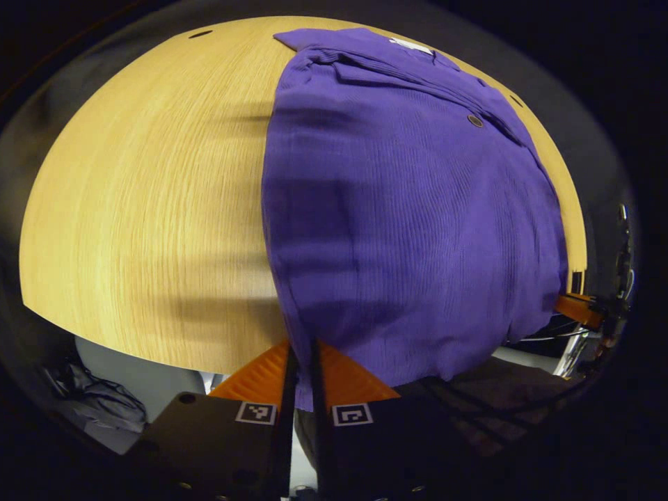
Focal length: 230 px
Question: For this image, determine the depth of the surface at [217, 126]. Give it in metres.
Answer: 0.142 metres.

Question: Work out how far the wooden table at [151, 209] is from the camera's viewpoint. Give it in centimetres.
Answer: 12.6 centimetres.

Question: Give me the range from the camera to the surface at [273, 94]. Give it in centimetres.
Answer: 15.6 centimetres.

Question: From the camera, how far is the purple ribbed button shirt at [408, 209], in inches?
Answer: 6.3 inches.

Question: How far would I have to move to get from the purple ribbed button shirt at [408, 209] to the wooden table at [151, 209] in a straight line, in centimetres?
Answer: 19.7 centimetres.

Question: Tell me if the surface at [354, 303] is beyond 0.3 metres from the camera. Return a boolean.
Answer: False

